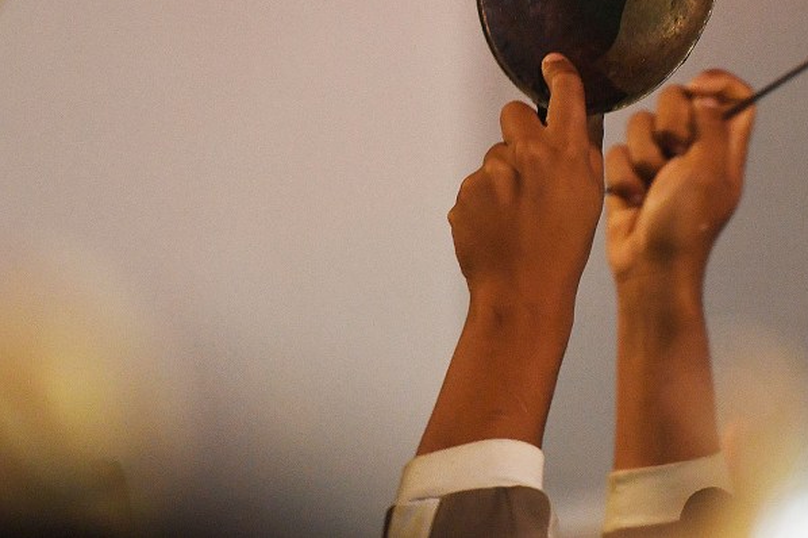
Query: Can you tell if the surface at column 562, row 84 is more than 200 centimeters away from the camera?
Result: No
Query: Can you tell if the surface at column 578, row 153 is more than 50 centimeters away from the camera?
Result: Yes
Query: Can you tell if the surface at column 668, row 166 is more than 77 centimeters away from the camera?
Result: Yes
Query: Can you tell if the shirt cuff at column 472, row 469 is more than 43 centimeters away from the camera?
Result: Yes
Query: Can you tell if the surface at column 487, row 215 is more than 53 centimeters away from the camera?
Result: Yes
